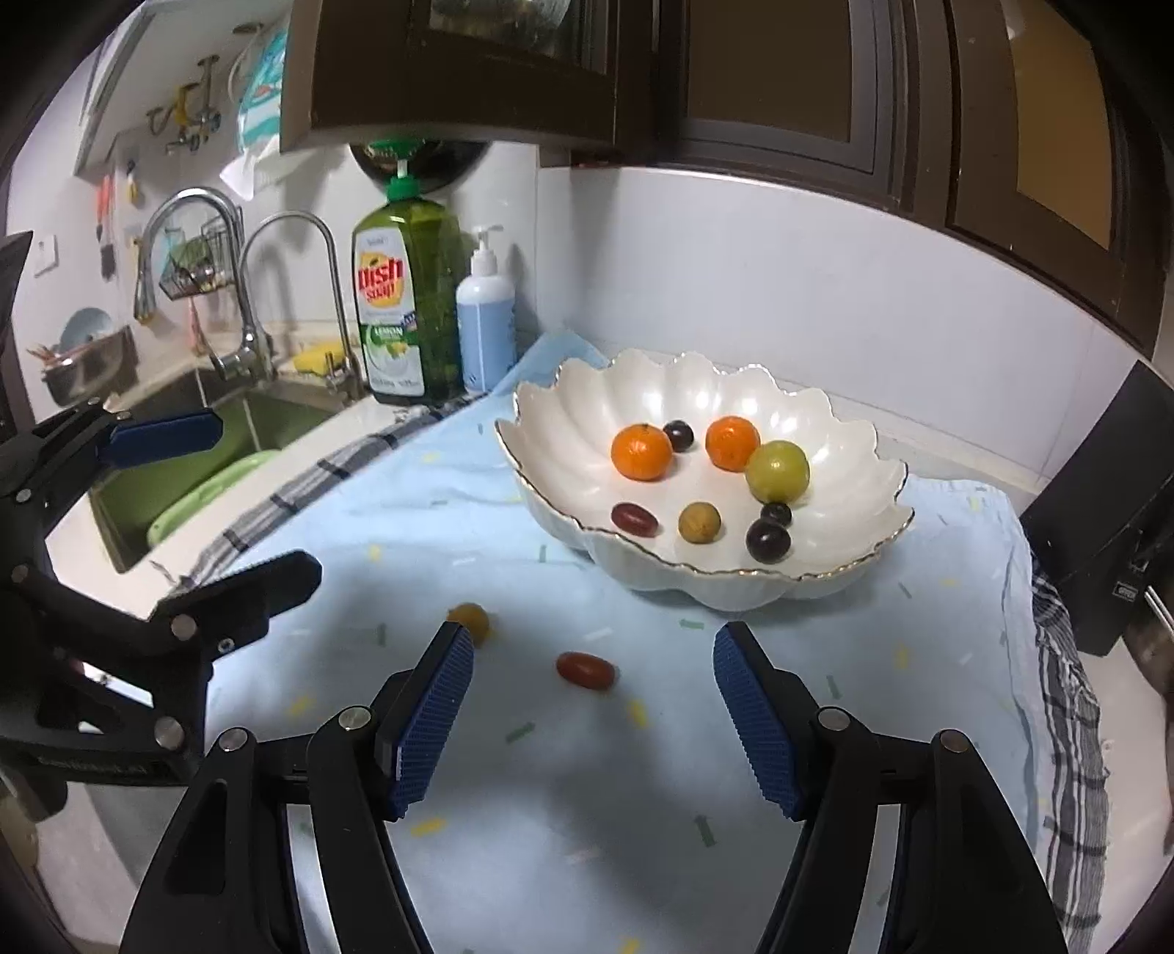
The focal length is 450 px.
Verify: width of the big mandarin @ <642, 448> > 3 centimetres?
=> Yes.
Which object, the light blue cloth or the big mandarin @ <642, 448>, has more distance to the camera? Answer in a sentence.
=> The big mandarin is further.
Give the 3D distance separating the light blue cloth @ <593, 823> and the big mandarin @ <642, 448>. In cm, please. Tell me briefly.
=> Around 24.5 centimetres.
